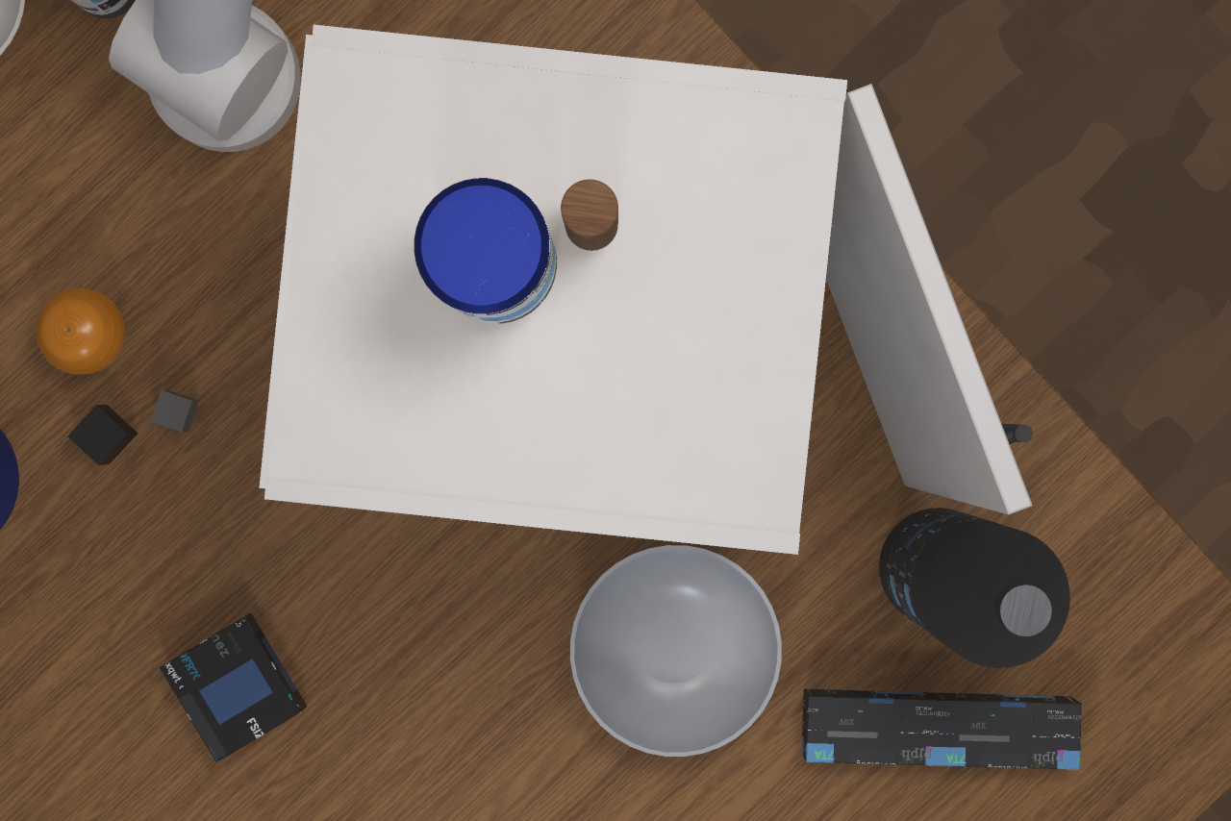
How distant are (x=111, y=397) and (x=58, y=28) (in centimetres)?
27.6

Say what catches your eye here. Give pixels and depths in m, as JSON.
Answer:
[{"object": "bottle", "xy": [976, 585], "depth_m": 1.188}, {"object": "bowl", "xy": [675, 651], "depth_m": 1.455}]

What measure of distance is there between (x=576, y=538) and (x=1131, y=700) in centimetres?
42.8

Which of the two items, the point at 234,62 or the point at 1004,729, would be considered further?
the point at 1004,729

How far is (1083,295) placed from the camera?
2244mm

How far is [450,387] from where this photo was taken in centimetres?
107.2

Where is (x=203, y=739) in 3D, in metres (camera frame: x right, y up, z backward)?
(-0.300, -0.240, -1.431)

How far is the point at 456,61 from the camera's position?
3.515 feet

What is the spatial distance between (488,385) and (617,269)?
95mm

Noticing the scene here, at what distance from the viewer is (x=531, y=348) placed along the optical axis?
107.2 centimetres

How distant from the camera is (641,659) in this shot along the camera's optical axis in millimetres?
1455

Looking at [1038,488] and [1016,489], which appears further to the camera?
[1038,488]

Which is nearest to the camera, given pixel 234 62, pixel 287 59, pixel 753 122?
pixel 753 122

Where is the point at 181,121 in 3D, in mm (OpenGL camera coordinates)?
(-314, 209, -1423)

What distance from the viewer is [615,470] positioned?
3.517ft

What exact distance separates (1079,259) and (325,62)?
1.359m

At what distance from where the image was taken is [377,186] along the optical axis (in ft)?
3.515

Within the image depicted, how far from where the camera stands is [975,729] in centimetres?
142.3
